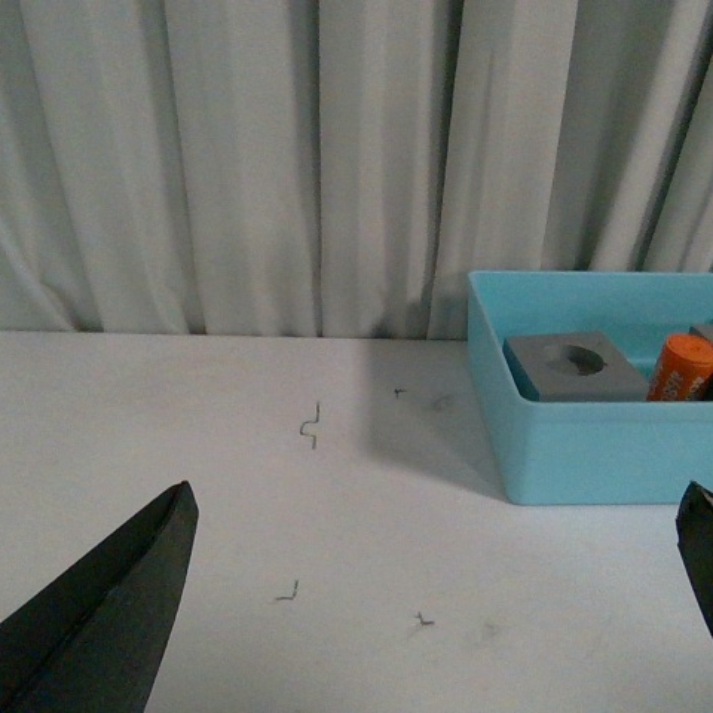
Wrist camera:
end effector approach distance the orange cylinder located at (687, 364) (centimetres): 33.3
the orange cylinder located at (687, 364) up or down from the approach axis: down
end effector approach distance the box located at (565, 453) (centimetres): 26.2
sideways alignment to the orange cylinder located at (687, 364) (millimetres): right: 246
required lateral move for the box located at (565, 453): right
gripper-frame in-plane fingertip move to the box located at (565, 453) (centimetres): right: 13.2, then down: 20.0
